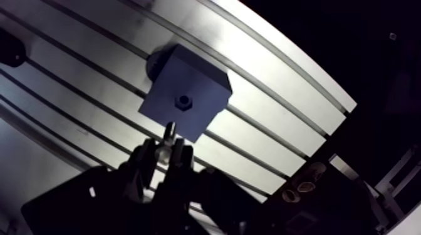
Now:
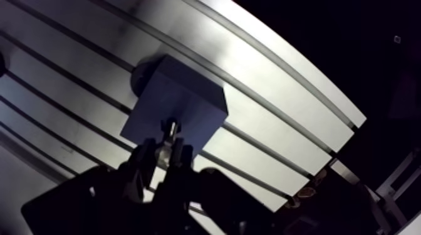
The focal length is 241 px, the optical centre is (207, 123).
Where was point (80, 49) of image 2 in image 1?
[100, 39]
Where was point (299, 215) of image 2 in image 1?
[298, 211]
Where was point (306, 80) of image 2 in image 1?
[300, 68]
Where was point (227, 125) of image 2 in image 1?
[230, 107]
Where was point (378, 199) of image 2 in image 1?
[377, 195]
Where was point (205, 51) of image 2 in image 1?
[211, 41]
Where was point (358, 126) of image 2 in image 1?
[349, 111]
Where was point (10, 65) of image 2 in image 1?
[31, 53]
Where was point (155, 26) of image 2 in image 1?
[169, 19]
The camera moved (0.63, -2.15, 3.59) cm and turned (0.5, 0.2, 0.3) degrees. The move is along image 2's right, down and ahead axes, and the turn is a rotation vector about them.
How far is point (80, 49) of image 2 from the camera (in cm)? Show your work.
Match in image 1: (100, 39)
Lens distortion: too large to triangulate
Depth by eye ~ 24.5 cm
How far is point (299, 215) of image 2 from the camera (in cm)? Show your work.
Match in image 1: (298, 211)
Lens distortion: too large to triangulate
Depth by eye ~ 180.2 cm
